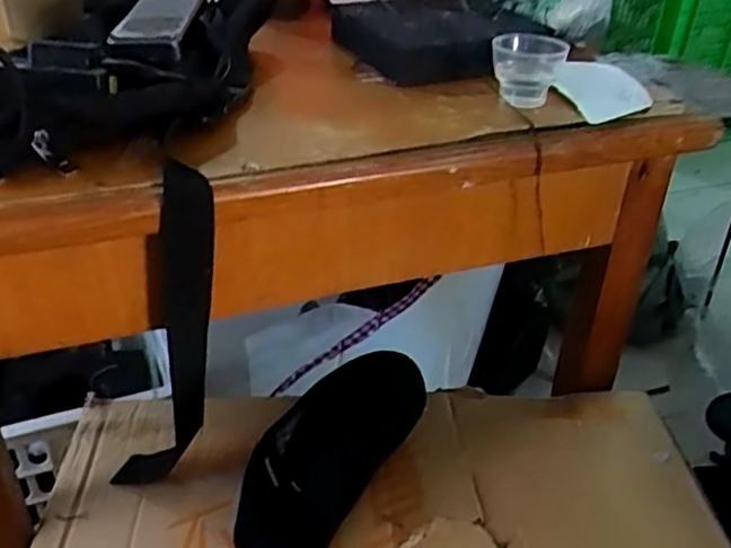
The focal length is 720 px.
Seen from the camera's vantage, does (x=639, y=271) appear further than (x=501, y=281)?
No

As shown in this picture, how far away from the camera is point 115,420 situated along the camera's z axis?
2.167ft

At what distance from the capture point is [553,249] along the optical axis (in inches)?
23.27

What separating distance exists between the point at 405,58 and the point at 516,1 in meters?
0.141

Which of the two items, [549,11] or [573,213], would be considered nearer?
[573,213]

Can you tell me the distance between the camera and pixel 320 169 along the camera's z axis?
1.517 ft

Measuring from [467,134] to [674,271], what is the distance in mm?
835

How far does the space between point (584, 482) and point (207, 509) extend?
0.311 metres

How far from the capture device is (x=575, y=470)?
0.611 m

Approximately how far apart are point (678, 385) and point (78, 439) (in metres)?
0.872

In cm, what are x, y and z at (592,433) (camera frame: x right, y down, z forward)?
(20.6, 14.5, 65.3)

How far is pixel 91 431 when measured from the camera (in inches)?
25.69

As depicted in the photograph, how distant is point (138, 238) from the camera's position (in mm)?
441

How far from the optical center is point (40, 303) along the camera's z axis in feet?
1.519

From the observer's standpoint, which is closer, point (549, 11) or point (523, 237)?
point (523, 237)

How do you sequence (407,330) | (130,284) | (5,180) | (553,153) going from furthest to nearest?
(407,330), (553,153), (130,284), (5,180)

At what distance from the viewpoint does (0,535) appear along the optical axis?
0.555 metres

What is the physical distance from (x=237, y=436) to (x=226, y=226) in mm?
243

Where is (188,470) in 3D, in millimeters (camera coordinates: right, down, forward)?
(-148, 165, 605)

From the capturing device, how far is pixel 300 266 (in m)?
0.508

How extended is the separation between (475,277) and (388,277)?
0.514m

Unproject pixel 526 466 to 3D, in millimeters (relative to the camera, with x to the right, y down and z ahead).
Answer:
(136, 162, 607)

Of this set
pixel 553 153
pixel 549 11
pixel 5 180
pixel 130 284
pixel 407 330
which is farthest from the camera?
pixel 407 330
